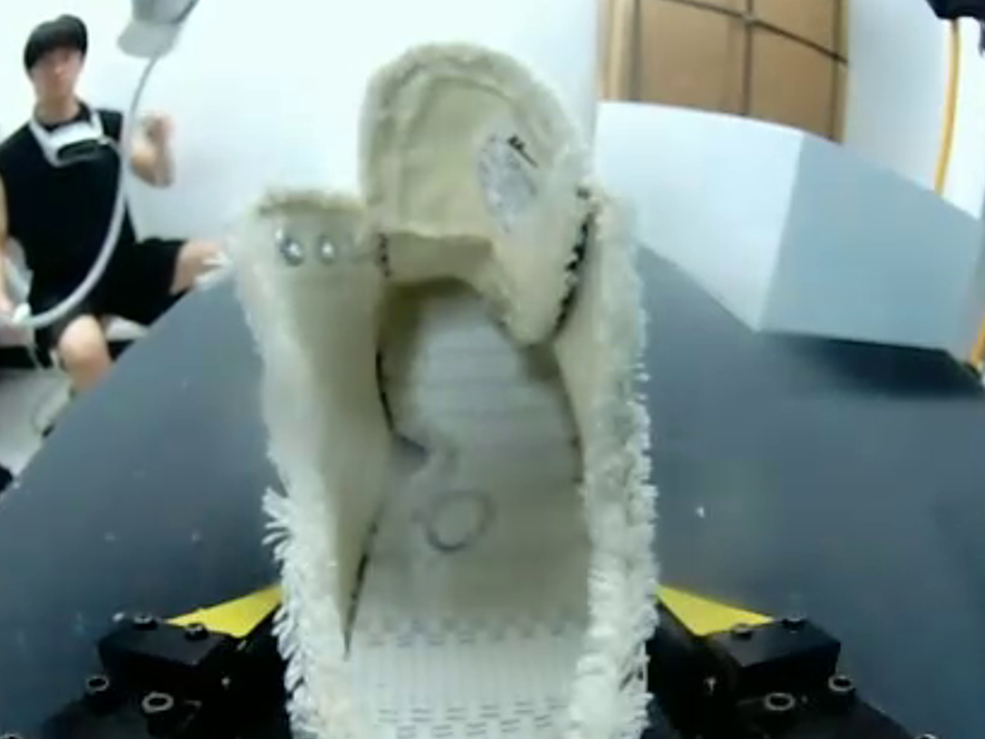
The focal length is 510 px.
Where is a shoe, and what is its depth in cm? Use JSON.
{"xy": [523, 672], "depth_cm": 10.5}
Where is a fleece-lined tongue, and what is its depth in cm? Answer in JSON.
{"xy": [468, 145], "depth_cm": 14.3}
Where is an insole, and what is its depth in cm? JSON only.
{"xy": [475, 602], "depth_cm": 12.2}
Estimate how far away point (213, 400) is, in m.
0.21
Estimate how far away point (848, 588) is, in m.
0.13
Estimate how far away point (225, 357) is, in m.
0.24
